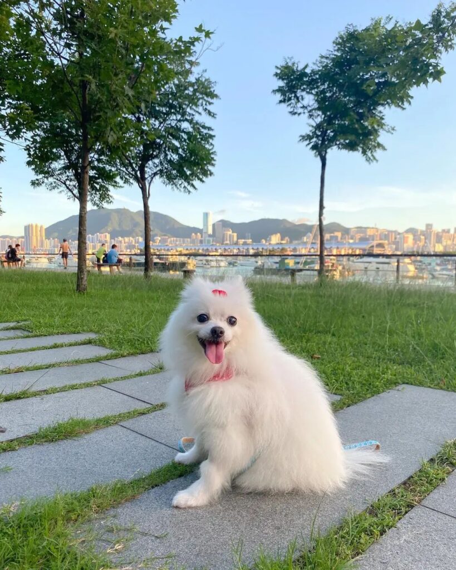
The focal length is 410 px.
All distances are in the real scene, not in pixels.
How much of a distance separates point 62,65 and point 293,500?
9368 millimetres

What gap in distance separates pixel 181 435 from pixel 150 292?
25.1 ft

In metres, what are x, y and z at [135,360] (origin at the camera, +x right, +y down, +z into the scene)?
(-1.05, 0.85, 4.65)

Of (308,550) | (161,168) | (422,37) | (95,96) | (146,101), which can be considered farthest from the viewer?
(161,168)

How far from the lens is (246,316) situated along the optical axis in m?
2.01

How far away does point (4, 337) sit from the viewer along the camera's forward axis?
213 inches

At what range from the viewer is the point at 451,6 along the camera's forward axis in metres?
6.05

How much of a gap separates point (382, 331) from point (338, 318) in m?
0.90

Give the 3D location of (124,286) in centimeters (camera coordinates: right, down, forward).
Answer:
(-286, 4, 1133)

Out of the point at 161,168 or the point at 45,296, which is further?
the point at 161,168

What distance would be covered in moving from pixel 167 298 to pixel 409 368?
19.3 ft

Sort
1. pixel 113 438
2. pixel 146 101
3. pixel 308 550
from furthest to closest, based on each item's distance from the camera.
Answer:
pixel 146 101 → pixel 113 438 → pixel 308 550

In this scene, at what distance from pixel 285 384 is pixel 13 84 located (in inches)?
360

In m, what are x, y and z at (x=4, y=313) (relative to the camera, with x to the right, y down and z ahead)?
(-3.77, 0.48, 6.93)

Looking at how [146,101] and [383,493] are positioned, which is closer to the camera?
[383,493]

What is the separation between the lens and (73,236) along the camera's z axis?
4331 cm

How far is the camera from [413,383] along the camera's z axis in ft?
13.1

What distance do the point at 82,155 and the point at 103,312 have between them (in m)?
4.25

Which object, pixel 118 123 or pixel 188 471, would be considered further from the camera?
pixel 118 123

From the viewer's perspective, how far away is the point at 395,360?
4.78m

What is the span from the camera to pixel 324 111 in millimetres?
12742

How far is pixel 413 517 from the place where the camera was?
1883 millimetres

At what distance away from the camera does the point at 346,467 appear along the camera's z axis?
2.23 metres
